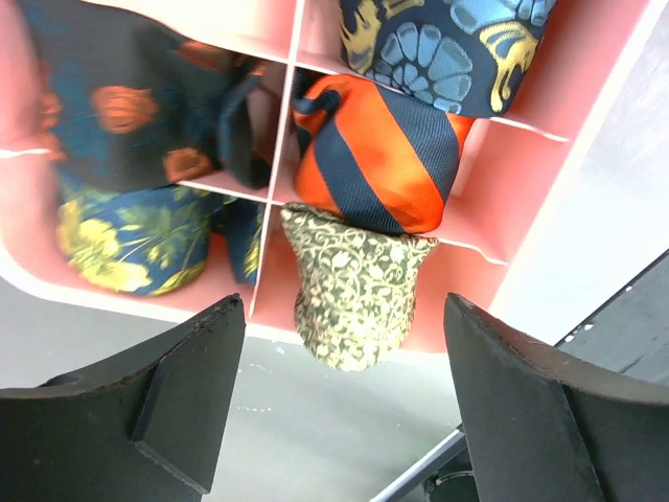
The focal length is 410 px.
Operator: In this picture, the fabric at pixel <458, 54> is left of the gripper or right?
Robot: right
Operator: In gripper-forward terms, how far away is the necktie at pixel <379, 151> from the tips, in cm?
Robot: 6.3 cm
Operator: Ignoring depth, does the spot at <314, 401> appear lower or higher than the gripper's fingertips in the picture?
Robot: lower
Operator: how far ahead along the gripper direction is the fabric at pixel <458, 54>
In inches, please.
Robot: 2.9 in
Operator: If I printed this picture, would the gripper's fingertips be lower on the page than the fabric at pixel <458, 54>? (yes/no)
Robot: yes
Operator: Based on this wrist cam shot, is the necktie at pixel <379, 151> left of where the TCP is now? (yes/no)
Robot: no
